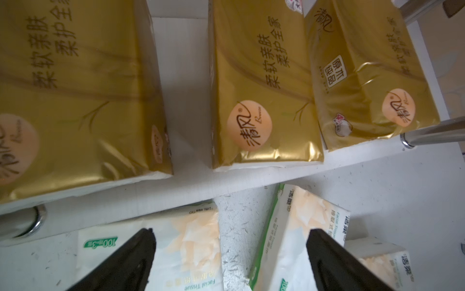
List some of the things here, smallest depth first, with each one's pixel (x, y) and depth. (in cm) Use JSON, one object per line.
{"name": "gold tissue pack", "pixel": [81, 106], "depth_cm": 8.5}
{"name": "gold tissue pack", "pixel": [263, 110], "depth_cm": 11.2}
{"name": "gold tissue pack", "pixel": [369, 83], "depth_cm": 14.8}
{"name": "white tissue pack", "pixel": [187, 255], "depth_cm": 16.2}
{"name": "white tissue pack", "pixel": [282, 262], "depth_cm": 18.6}
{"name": "white tissue pack", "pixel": [391, 262], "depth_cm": 21.7}

